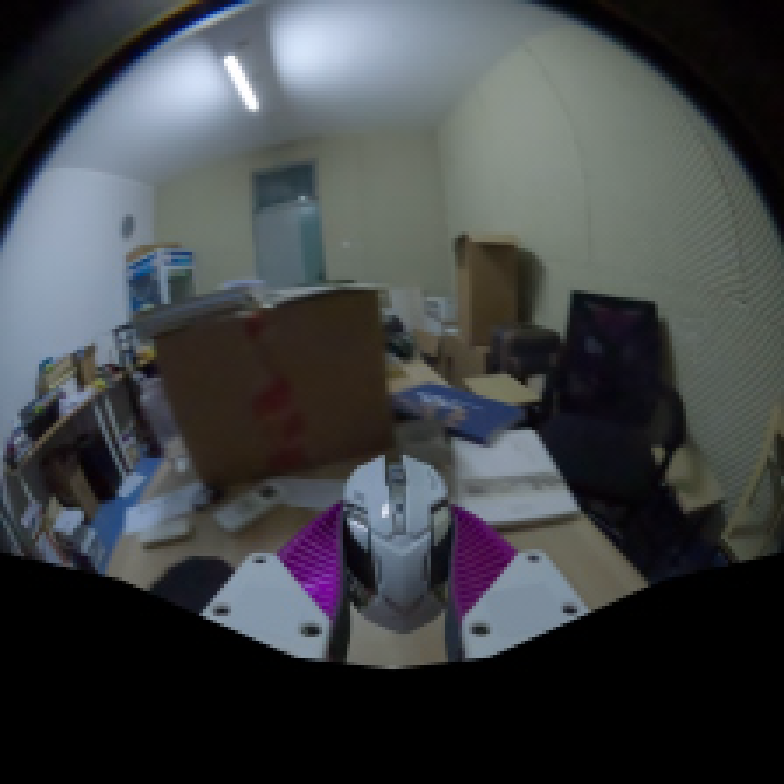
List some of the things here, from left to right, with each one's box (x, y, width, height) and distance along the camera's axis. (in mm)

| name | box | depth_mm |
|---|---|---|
| cluttered wooden desk | [108, 360, 536, 305] | 285 |
| white paper sheet | [126, 483, 74, 53] | 465 |
| clear plastic bottle | [140, 378, 38, 70] | 505 |
| black round object | [150, 556, 84, 56] | 287 |
| large cardboard box | [158, 290, 234, 196] | 493 |
| white paper sheet | [270, 476, 73, 35] | 491 |
| blue book | [392, 385, 133, 59] | 654 |
| large cardboard box | [434, 332, 56, 56] | 2419 |
| white book | [452, 430, 129, 98] | 449 |
| large cardboard box | [455, 234, 67, 112] | 1920 |
| black office chair | [539, 290, 147, 249] | 1013 |

